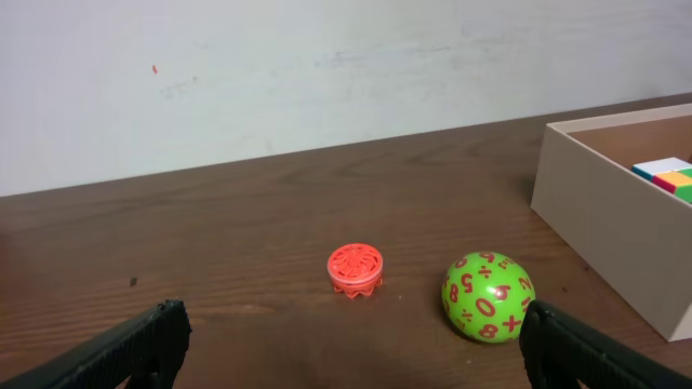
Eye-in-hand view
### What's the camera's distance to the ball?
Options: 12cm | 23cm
23cm

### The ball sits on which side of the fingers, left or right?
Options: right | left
right

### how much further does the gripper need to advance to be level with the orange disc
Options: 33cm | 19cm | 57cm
19cm

